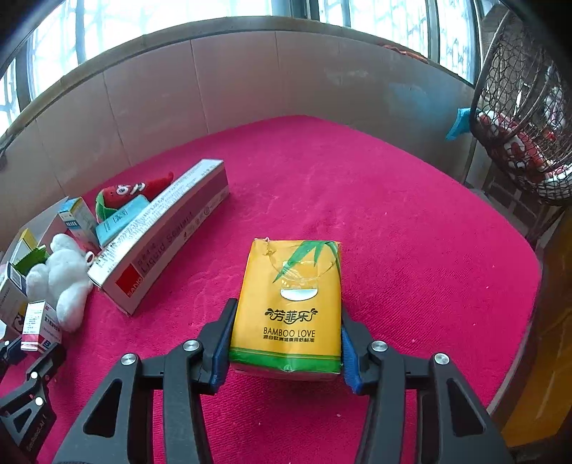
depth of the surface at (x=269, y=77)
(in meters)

Approx. 0.411 m.

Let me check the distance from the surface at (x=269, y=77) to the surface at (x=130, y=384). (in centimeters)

Approx. 57.9 cm.

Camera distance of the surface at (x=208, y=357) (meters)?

Approx. 0.073 m.

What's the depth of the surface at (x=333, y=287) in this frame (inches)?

Approx. 4.1 in.

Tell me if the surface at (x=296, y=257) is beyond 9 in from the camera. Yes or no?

No.

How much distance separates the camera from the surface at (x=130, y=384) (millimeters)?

Approx. 51 mm.

